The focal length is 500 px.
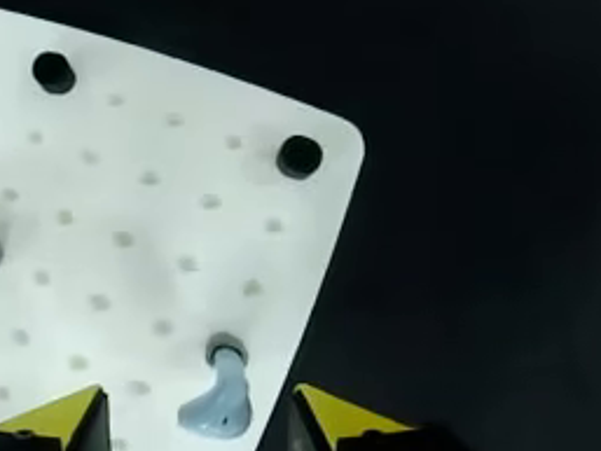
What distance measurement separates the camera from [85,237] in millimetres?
139

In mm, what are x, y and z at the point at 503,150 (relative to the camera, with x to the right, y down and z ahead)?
(77, -27, 174)

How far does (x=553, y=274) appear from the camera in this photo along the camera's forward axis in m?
0.173

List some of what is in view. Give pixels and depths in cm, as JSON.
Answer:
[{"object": "pale blue earbud", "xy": [216, 398], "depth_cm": 11.3}]

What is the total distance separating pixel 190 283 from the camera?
144mm

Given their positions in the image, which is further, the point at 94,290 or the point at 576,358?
the point at 576,358

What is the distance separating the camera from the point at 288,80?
0.161m

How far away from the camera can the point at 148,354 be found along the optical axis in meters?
0.139

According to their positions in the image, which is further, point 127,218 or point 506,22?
point 506,22

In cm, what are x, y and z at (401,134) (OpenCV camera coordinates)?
(3.5, -3.1, 16.6)

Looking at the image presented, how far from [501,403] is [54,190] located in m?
0.170

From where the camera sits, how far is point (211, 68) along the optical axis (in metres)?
0.156

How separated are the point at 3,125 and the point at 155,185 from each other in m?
0.056

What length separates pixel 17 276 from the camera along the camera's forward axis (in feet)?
0.437

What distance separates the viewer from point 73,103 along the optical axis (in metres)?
0.142

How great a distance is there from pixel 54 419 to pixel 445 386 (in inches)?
4.94

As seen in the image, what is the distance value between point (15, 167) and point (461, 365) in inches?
6.41
